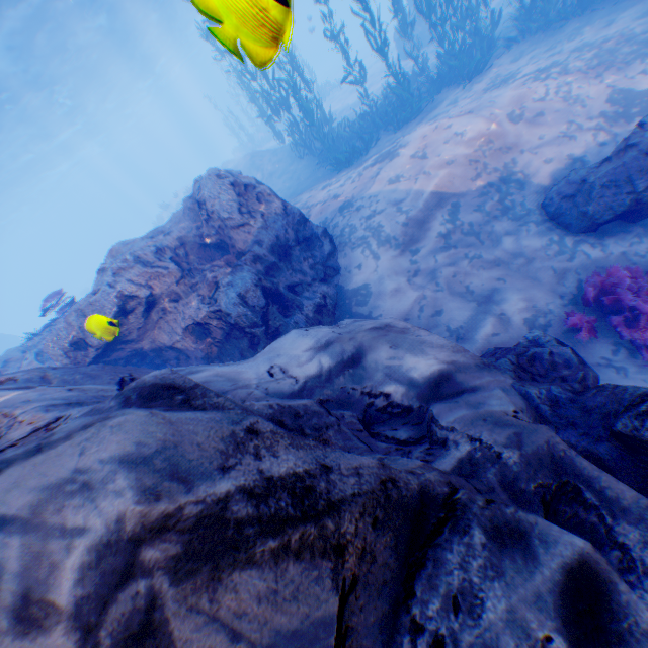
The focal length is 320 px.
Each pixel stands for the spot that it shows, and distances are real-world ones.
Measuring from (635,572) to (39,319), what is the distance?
86778 millimetres

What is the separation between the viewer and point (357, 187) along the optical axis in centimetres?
882

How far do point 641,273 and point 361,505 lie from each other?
6076 mm

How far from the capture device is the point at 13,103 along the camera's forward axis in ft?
71.8

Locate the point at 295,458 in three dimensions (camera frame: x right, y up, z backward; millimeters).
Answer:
(-142, -662, -1598)

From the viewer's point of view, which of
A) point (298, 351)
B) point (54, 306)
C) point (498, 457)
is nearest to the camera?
point (498, 457)

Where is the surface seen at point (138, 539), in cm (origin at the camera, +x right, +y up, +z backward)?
(-65, -76, -114)

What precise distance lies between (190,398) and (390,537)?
1.29m

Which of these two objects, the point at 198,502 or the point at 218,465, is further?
the point at 218,465

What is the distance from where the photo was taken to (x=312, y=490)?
4.69 ft

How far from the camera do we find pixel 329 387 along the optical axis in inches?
142

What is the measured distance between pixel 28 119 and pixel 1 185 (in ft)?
41.8

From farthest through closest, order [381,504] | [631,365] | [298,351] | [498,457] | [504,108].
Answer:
[504,108], [631,365], [298,351], [498,457], [381,504]

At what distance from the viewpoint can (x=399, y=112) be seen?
12.8 metres

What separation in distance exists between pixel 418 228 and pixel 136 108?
2427 inches

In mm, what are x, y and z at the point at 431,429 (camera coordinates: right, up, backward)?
(981, -962, -2947)

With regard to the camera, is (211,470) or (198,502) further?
(211,470)

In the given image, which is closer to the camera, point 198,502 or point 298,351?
point 198,502

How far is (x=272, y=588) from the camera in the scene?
1.18 m

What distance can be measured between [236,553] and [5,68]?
2868cm

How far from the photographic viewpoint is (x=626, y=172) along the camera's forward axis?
522 centimetres

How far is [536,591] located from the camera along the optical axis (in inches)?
51.4

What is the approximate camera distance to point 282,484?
1429 millimetres
